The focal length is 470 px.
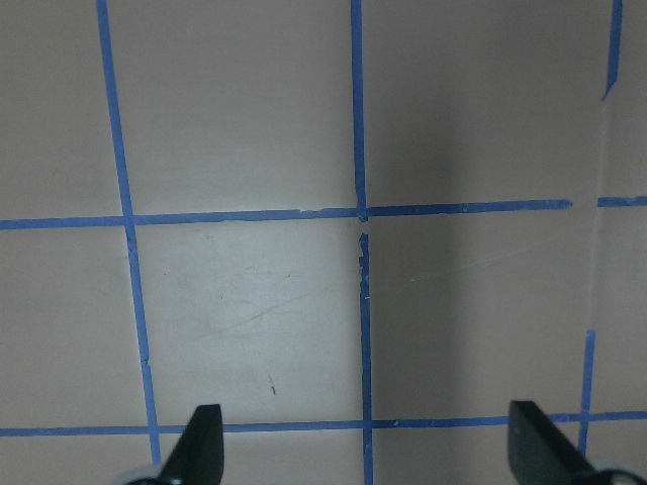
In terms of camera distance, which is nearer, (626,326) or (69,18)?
(69,18)

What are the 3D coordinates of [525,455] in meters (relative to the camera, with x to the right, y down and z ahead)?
(0.056, 0.060, 0.133)

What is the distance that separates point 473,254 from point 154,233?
1.081 feet

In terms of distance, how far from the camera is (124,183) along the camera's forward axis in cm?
47.3

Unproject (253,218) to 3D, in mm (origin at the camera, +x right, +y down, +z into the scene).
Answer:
(-74, -26, 479)

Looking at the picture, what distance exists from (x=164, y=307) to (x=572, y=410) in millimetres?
459

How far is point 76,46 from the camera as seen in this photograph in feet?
1.471

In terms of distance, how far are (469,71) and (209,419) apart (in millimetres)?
417

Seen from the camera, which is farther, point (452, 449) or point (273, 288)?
point (452, 449)

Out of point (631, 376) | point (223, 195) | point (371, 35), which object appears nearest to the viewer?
point (371, 35)

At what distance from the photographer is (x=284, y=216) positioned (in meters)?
0.478

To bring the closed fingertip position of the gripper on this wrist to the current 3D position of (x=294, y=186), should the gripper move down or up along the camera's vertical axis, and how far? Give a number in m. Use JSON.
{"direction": "up", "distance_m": 0.116}

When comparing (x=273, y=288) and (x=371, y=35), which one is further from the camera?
(x=273, y=288)

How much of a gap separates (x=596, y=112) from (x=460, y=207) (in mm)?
157

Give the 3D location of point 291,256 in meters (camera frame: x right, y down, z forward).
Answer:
(-0.036, 0.012, 0.486)

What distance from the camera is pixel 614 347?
500mm

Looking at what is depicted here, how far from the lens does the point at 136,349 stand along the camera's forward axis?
1.668 ft

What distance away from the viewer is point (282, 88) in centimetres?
45.3

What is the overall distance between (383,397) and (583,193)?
29.7 centimetres

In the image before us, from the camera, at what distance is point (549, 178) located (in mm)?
466

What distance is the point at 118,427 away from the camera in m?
0.527

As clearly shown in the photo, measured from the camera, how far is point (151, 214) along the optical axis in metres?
0.479

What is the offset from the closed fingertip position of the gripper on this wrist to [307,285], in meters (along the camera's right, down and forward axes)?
(-0.032, -0.014, 0.331)

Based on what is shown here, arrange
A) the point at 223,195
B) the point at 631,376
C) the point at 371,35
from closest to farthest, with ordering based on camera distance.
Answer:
the point at 371,35
the point at 223,195
the point at 631,376

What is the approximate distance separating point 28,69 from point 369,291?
40.2 cm

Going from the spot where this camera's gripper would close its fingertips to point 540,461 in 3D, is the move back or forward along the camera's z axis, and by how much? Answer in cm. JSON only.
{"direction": "back", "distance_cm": 3.7}

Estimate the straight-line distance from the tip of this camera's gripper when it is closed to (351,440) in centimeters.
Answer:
40.0
